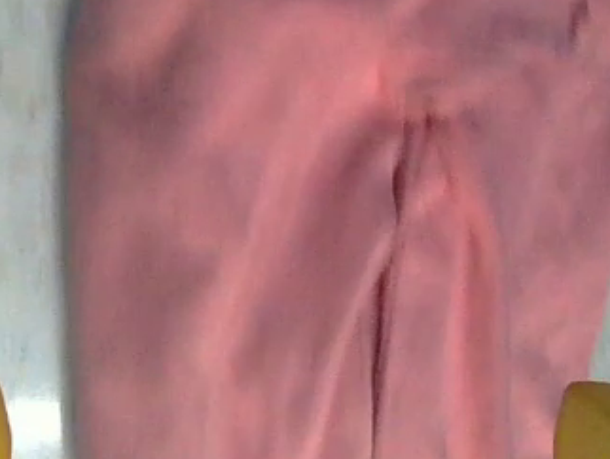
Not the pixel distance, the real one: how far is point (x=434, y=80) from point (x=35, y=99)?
126 millimeters
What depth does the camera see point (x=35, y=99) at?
172 millimeters
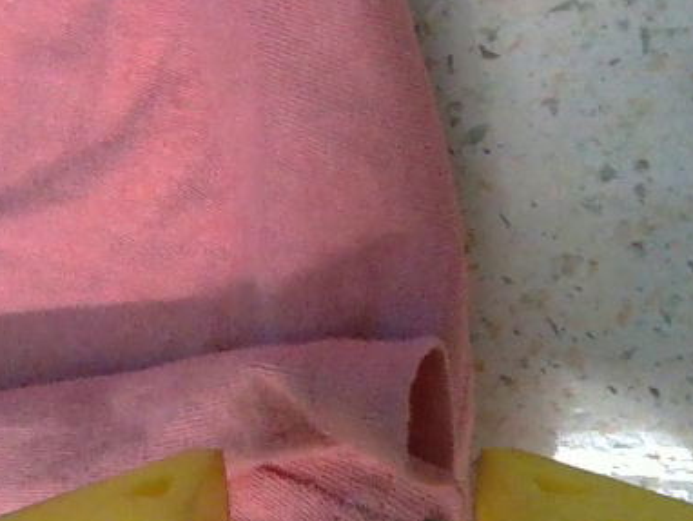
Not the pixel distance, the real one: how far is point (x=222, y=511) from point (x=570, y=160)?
69 millimeters
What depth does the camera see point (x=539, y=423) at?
116 millimeters
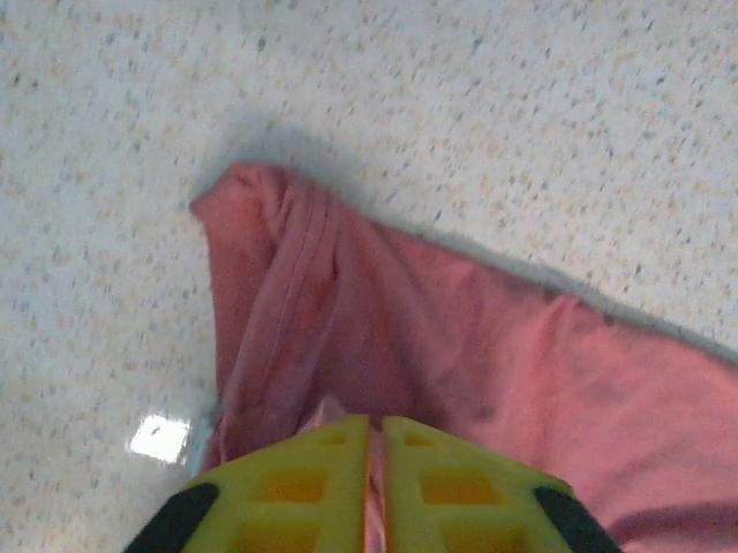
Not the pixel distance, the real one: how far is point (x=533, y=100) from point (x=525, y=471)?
186 millimeters
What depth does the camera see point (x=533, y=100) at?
207 millimeters
